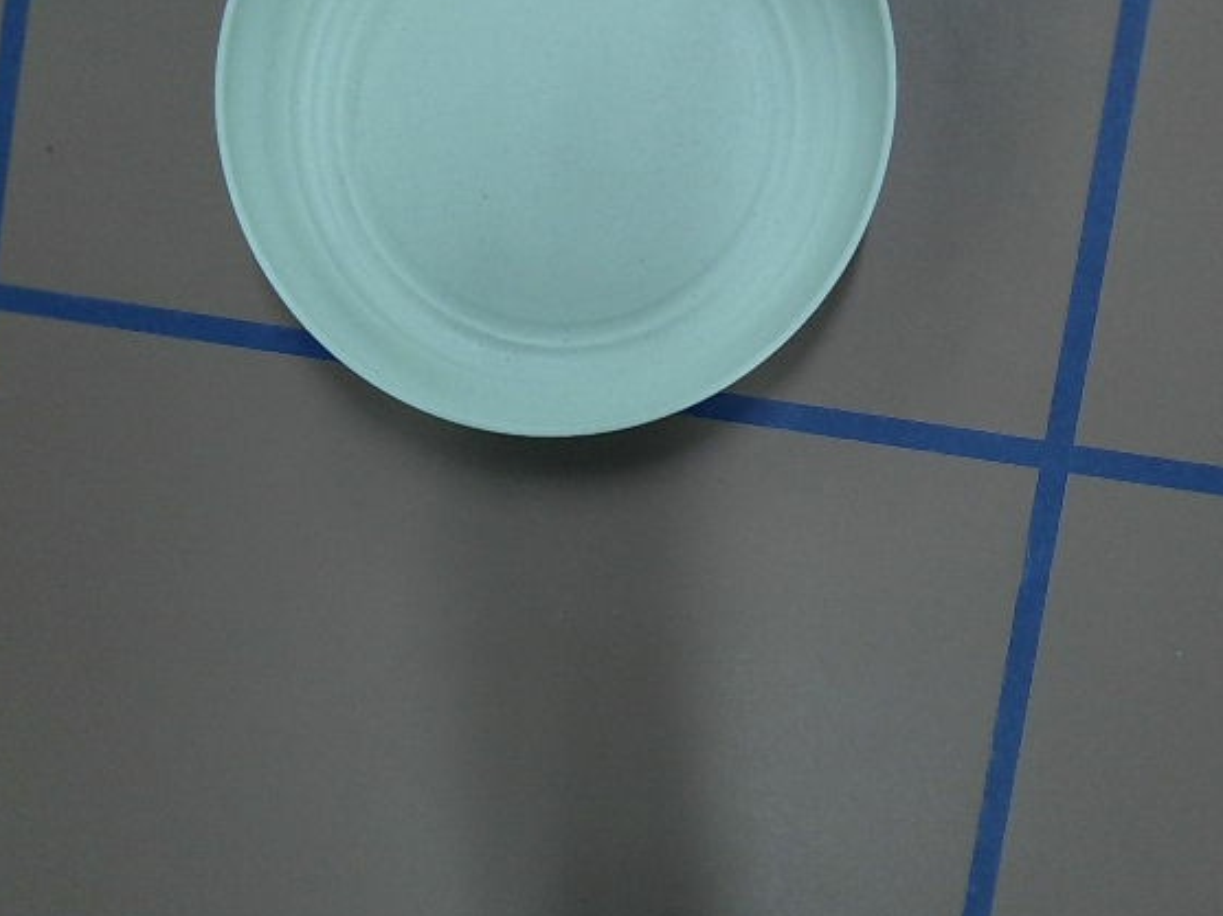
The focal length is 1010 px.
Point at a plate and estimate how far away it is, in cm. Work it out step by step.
Pixel: (554, 159)
Opposite edges: (225, 171), (883, 171)
Size in pixels = 883 - 225 = 658 px
True size ≈ 22.2 cm
Depth = focal length * true size / size in pixels = 1010 * 22.2 / 658 = 34.1 cm
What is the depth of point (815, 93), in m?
0.350
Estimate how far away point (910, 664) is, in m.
0.370
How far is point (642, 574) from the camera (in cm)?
37.4
